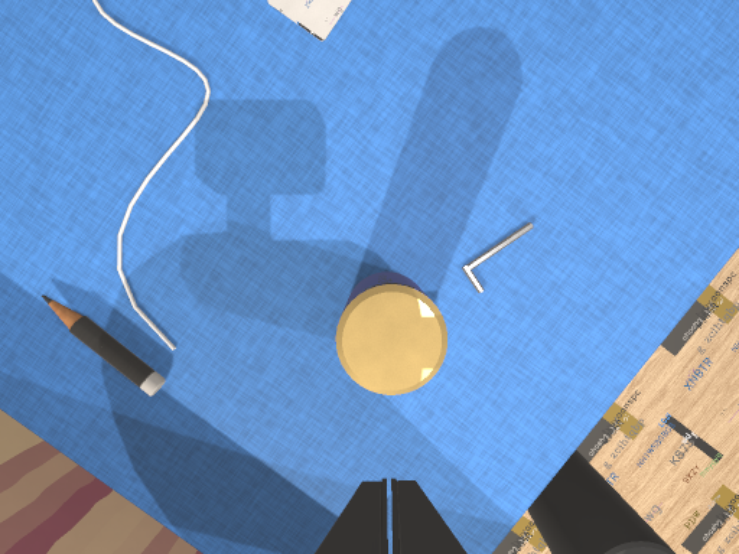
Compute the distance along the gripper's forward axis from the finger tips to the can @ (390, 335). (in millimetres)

194 mm.

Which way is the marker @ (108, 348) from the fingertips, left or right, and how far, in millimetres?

Left: 218 mm.

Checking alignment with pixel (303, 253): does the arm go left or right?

Left.

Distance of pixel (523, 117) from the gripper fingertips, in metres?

0.368 m.

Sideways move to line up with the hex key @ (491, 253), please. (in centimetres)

Right: 8.4 cm.

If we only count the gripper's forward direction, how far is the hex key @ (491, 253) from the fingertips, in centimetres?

31.3 cm.

